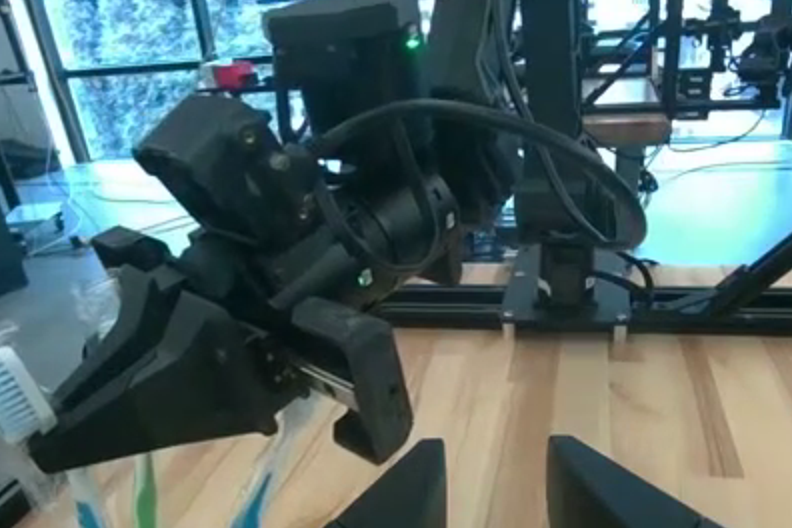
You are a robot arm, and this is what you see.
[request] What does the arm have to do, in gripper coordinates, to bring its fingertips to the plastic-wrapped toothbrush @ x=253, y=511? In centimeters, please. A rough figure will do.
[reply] left 10 cm; down 12 cm; forward 15 cm
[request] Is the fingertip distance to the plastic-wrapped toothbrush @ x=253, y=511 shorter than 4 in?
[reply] nope
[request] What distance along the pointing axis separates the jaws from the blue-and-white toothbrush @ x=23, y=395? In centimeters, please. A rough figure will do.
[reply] 9 cm
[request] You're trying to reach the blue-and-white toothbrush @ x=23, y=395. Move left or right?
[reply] left
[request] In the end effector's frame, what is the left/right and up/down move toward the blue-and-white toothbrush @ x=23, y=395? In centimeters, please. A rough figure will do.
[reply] left 15 cm; down 3 cm
